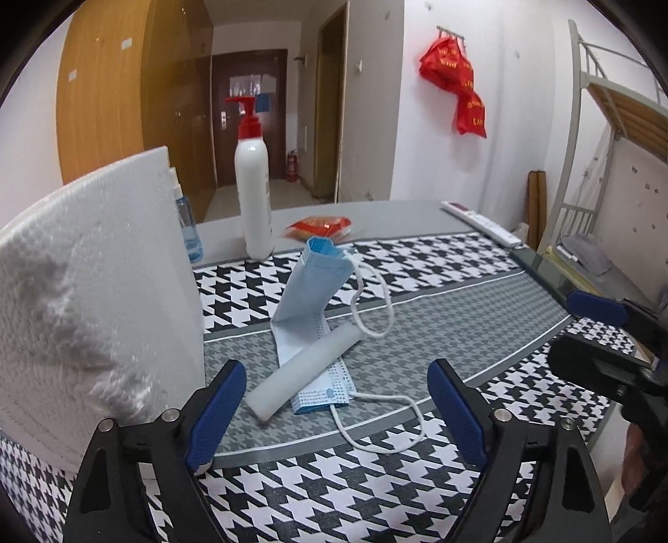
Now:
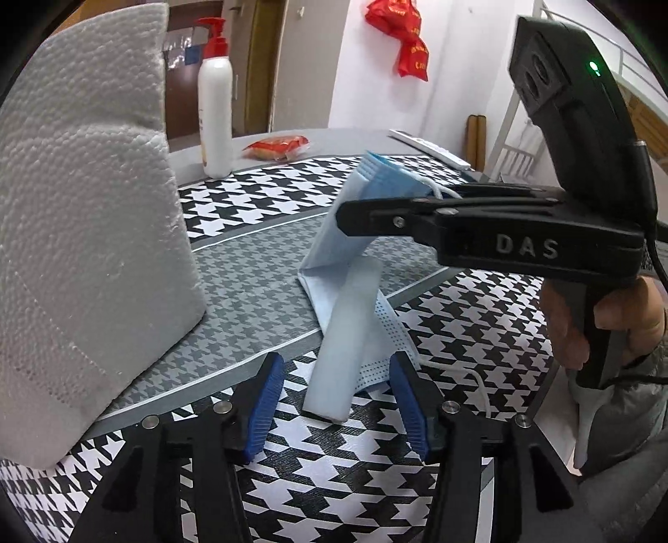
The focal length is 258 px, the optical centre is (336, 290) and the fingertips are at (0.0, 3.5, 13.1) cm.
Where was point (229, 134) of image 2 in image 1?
[266, 215]
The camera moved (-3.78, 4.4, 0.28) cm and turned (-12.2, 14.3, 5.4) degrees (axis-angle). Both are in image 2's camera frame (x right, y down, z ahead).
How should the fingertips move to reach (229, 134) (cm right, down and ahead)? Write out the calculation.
In image 1: (266, 215)
Lens distortion: too large to triangulate
Depth ≈ 22.9 cm
Right of the camera ≈ -11.8 cm
Down from the camera ≈ -17.3 cm
Offset = (right, down, depth) − fingertips = (-11.8, -17.3, 22.9) − (0.0, 3.5, 13.1) = (-11.8, -20.8, 9.8) cm
Would closing now pinch that exact spot? no
